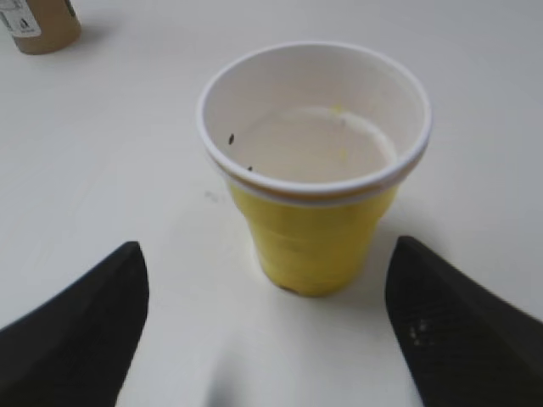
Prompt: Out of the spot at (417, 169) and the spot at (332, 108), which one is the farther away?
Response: The spot at (417, 169)

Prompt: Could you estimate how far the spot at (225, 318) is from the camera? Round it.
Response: 7 in

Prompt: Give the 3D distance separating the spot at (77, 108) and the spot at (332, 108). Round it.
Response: 7 in

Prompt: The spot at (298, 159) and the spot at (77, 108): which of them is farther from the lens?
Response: The spot at (77, 108)

